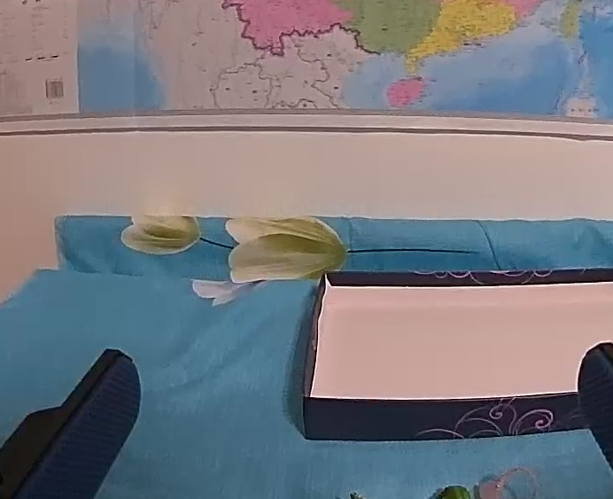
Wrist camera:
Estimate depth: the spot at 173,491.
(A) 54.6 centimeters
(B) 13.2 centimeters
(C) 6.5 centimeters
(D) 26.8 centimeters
(D)
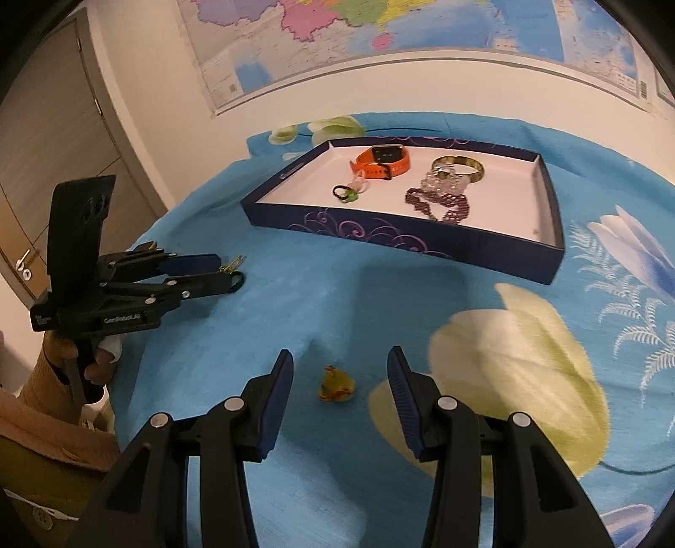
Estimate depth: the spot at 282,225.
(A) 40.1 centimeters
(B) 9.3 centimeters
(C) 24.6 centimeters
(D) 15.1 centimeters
(C)
